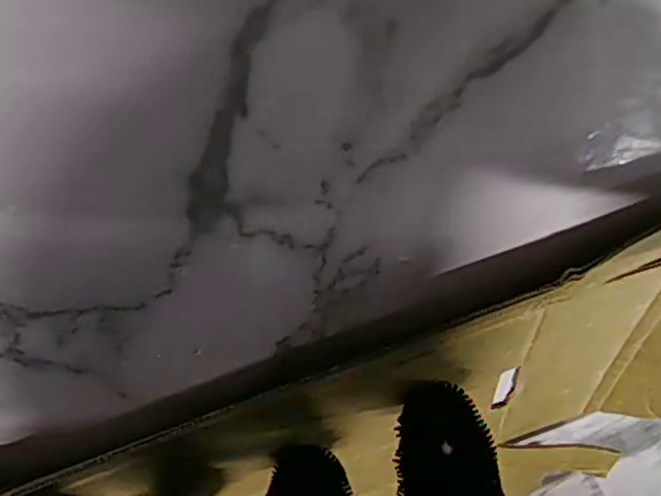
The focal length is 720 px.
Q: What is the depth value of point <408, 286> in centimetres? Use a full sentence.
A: The distance from the camera to point <408, 286> comes out to 12.1 cm.
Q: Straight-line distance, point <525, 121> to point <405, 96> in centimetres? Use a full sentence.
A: As the crow flies, point <525, 121> to point <405, 96> is 2.0 cm.
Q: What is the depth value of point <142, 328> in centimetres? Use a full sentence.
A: The camera sees point <142, 328> at a depth of 10.2 cm.
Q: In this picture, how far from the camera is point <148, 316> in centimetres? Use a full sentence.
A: Point <148, 316> is at a depth of 10.0 cm.
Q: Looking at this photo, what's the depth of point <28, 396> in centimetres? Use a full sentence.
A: From the lens, point <28, 396> is about 10.8 cm away.
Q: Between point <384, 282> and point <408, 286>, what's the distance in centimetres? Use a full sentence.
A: In the real scene, point <384, 282> and point <408, 286> are separated by 0.7 cm, point to point.
